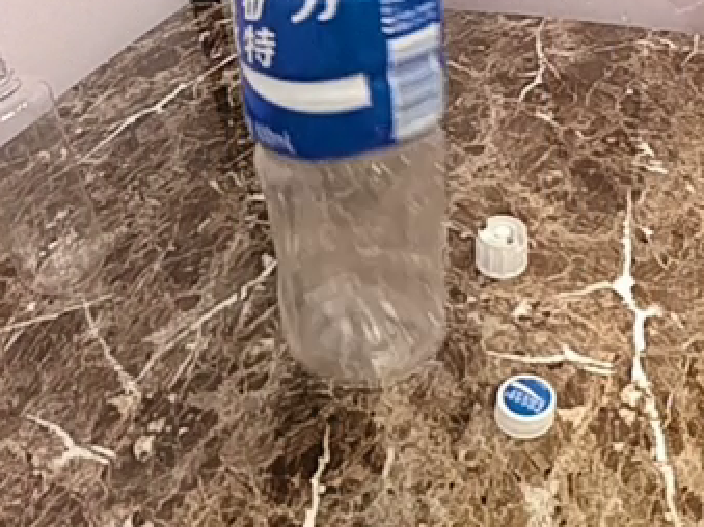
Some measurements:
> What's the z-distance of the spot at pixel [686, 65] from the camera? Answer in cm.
about 61.9 centimetres
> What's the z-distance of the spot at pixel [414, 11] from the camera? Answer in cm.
about 17.8 centimetres
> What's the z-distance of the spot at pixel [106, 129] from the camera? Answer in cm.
about 64.3 centimetres
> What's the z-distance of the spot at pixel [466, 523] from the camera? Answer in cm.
about 30.9 centimetres
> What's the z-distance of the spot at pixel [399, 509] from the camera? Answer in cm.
about 32.0 centimetres
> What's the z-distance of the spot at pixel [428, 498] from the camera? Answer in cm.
about 32.1 centimetres
